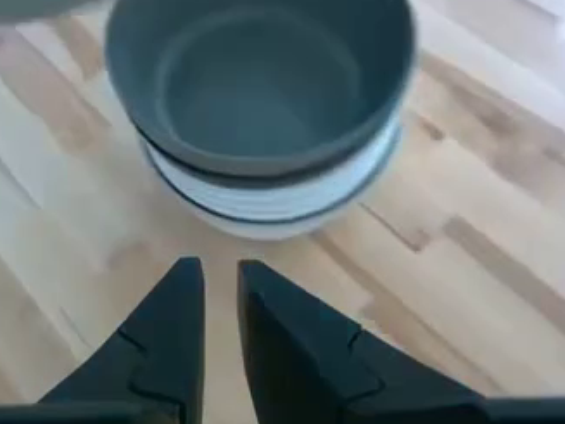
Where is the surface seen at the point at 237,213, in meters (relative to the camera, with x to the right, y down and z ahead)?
(-0.028, 0.001, 0.337)

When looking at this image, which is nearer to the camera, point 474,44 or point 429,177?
point 429,177

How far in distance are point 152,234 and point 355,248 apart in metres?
0.14

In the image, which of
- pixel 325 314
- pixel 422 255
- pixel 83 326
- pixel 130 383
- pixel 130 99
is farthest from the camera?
pixel 422 255

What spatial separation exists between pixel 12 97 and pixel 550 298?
433mm

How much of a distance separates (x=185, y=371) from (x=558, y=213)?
415 mm

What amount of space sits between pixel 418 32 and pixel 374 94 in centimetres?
18.2

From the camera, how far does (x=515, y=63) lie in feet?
1.55

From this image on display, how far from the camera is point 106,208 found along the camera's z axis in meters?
0.41

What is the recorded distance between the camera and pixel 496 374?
38.6cm

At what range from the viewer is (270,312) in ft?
0.28

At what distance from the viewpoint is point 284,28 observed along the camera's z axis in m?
0.35

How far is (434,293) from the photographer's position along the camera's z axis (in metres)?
0.40

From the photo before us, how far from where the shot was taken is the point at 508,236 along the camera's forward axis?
0.42 metres

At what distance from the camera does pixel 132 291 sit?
39.3 cm

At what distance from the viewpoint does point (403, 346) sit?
0.39 m

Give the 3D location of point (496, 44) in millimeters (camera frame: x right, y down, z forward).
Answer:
(168, -135, 481)

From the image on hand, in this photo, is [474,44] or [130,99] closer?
[130,99]

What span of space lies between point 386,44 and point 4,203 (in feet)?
0.99

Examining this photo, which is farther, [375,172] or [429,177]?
[429,177]

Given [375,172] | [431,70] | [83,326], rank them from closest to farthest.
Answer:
[375,172], [83,326], [431,70]

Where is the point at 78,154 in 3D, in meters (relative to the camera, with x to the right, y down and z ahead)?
(-0.164, -0.046, 0.431)

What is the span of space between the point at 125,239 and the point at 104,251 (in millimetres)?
18
